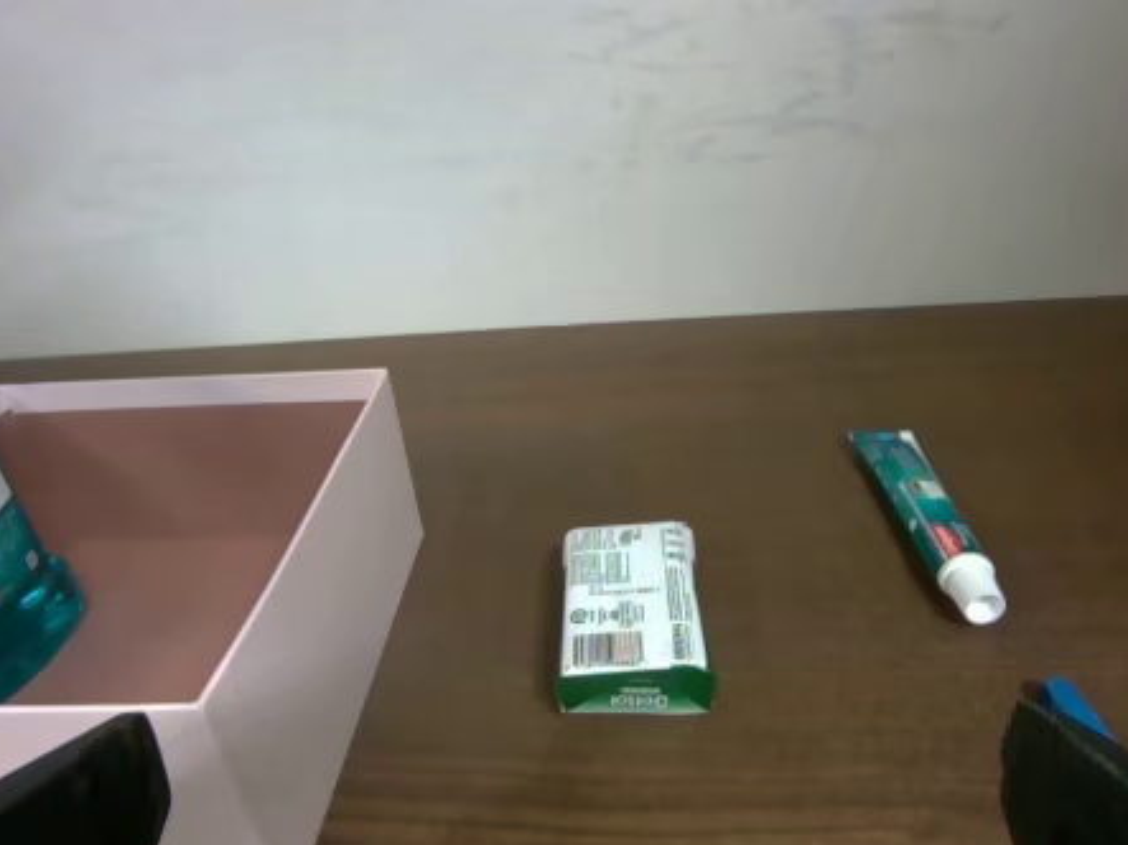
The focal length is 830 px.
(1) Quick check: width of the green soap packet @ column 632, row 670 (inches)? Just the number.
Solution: 2.0
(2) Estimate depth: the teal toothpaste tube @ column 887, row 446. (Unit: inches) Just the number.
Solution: 16.5
